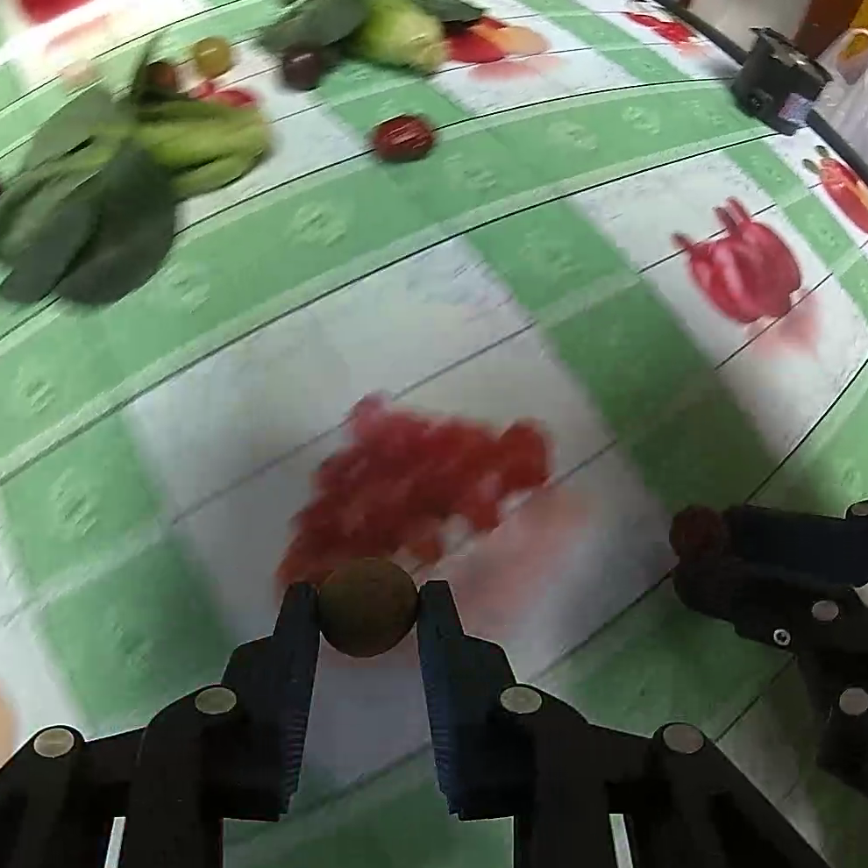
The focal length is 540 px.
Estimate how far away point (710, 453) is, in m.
0.164
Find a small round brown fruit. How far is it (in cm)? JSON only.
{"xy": [370, 596], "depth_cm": 11.2}
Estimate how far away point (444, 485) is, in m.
0.160
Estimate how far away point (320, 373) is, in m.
0.171
